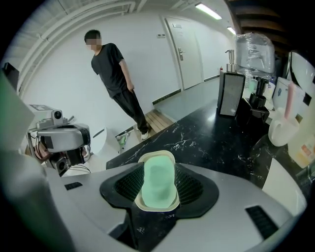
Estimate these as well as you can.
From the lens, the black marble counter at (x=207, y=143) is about 15.1 centimetres away.
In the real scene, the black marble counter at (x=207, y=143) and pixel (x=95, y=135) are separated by 190.5 centimetres, point to point.
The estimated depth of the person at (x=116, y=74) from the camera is 69.7 centimetres.
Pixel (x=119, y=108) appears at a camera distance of 140.0 centimetres.
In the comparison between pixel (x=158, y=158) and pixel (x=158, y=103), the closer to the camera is pixel (x=158, y=158).
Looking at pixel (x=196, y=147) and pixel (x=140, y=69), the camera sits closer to pixel (x=196, y=147).
